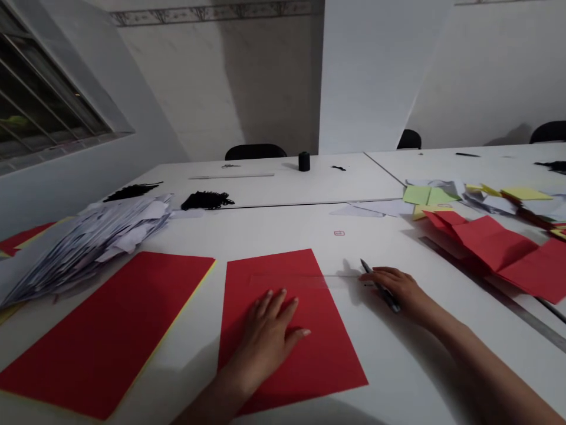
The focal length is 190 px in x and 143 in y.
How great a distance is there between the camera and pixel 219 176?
0.91 meters

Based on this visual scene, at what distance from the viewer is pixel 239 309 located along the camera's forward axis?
362mm

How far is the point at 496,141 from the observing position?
1.87 meters

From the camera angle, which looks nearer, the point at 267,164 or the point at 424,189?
the point at 424,189

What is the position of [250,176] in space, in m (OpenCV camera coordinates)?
(-0.154, -0.231, 0.900)

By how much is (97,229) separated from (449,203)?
40.55 inches

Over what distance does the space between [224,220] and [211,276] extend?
0.23 metres

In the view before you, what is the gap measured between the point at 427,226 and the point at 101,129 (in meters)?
1.96

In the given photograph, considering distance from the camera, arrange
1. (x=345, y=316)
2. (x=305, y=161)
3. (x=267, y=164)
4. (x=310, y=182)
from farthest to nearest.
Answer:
(x=267, y=164) > (x=305, y=161) > (x=310, y=182) > (x=345, y=316)

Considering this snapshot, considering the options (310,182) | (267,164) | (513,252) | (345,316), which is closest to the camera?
(345,316)

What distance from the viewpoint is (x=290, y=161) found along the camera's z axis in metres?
1.00

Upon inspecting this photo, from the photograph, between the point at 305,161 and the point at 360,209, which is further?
the point at 305,161

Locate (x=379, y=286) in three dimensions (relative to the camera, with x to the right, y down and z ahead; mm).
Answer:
(178, 180, 332)

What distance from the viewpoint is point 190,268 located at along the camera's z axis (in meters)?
0.46

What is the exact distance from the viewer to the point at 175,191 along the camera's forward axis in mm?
799

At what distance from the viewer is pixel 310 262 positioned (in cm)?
44.1

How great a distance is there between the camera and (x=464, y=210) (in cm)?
55.9

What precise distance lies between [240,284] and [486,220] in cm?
69.4

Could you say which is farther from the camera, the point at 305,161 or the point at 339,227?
the point at 305,161

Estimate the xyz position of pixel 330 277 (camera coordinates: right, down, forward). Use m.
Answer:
(0.104, 0.188, 0.402)

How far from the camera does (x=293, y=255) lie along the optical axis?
0.46 metres

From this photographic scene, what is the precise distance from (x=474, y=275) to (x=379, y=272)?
0.23 m

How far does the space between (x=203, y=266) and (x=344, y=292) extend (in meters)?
0.33
